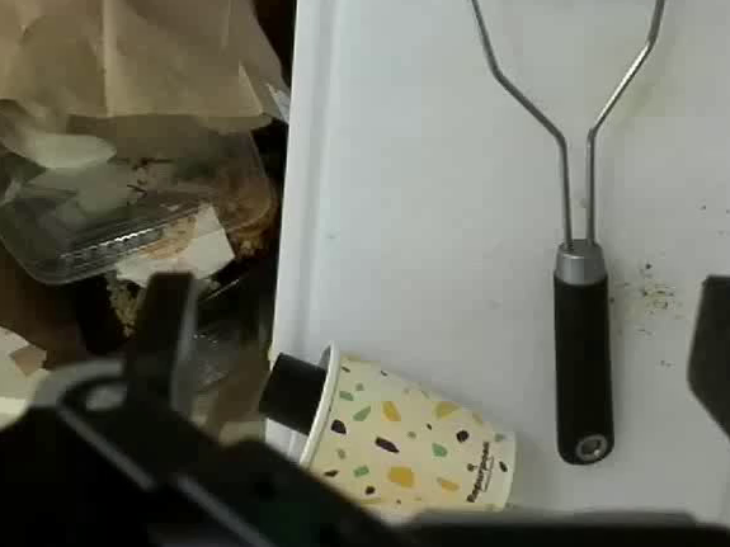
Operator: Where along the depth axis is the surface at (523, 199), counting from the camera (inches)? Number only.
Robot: 19.8
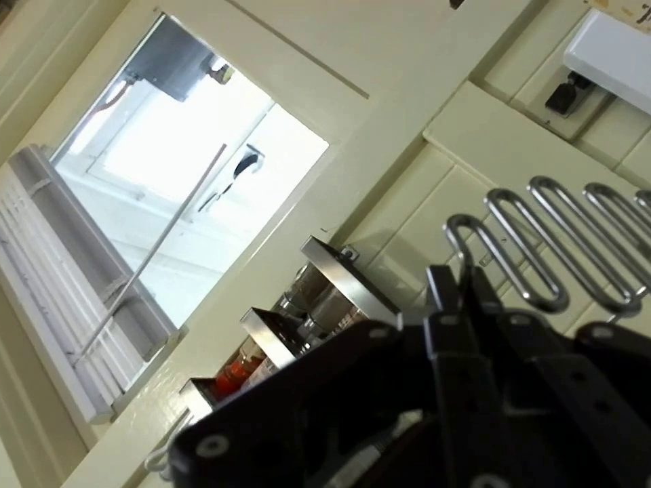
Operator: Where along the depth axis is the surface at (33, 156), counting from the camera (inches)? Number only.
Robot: 48.7
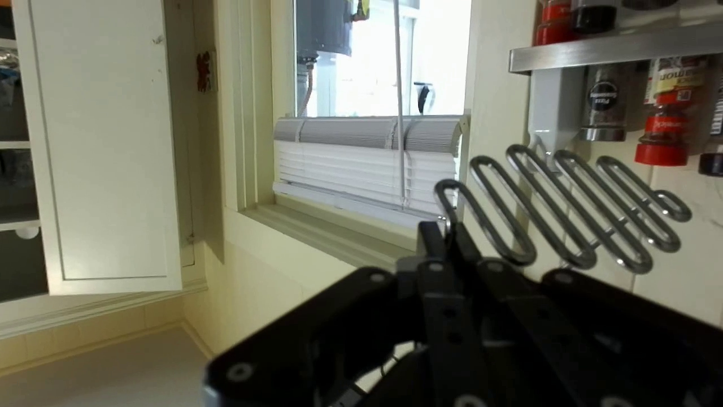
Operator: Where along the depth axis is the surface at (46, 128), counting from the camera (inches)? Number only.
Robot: 47.4
